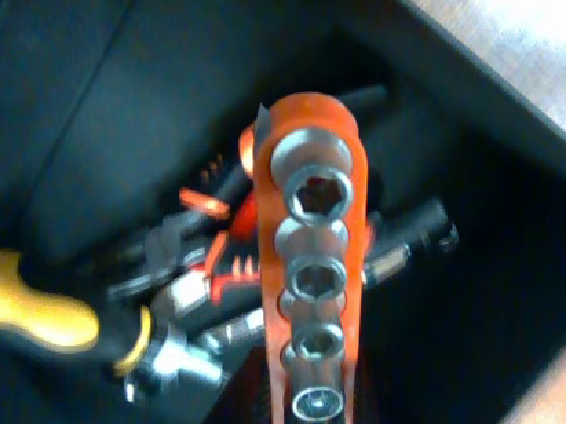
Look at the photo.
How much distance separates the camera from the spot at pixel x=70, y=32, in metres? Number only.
0.136

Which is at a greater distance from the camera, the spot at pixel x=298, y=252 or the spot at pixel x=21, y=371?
spot at pixel x=21, y=371

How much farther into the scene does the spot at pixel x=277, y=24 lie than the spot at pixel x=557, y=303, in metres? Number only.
0.032

